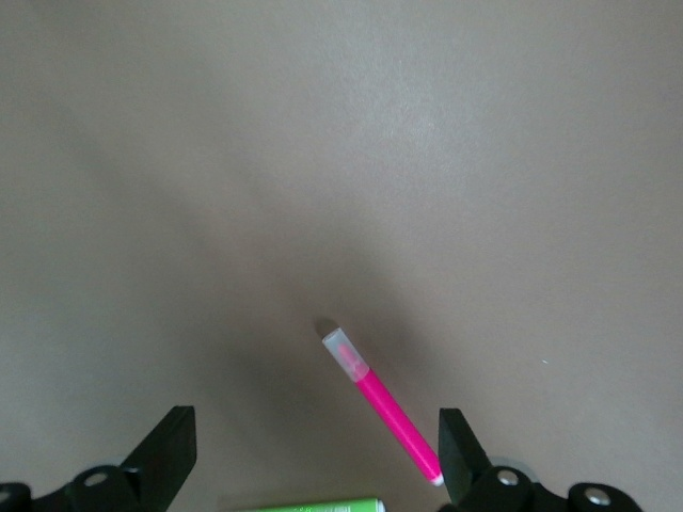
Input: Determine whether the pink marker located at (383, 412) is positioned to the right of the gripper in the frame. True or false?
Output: true
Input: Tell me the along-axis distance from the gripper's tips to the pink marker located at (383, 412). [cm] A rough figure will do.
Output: 12 cm
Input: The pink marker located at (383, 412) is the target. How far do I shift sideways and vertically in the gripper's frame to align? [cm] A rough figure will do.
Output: 4 cm right and 5 cm down
